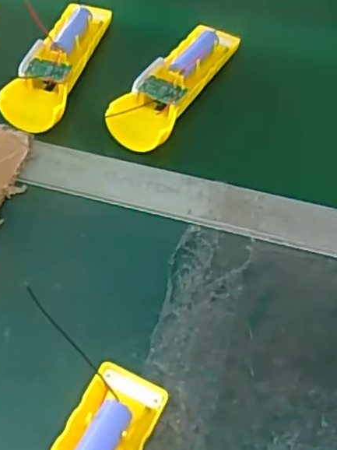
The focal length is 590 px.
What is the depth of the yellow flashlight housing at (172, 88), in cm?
49.1
